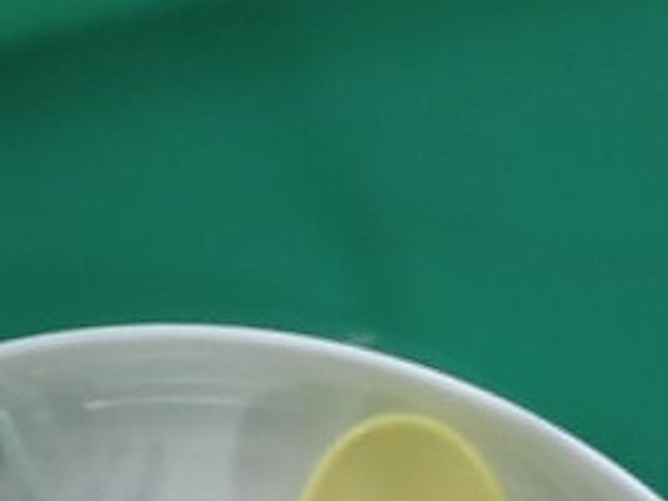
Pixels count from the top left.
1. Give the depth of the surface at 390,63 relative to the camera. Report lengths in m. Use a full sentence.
The surface at 390,63 appears at a camera distance of 0.158 m.
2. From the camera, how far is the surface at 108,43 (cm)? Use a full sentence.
The z-distance from the camera to the surface at 108,43 is 15.8 cm.
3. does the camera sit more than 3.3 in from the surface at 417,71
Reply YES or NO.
YES
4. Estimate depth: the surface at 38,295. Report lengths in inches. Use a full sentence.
The camera is separated from the surface at 38,295 by 6.2 in.
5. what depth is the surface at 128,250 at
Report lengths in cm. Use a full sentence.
From the lens, the surface at 128,250 is about 15.8 cm away.
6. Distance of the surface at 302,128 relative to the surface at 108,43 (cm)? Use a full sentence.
The estimated distance from the surface at 302,128 to the surface at 108,43 is 2.9 cm.
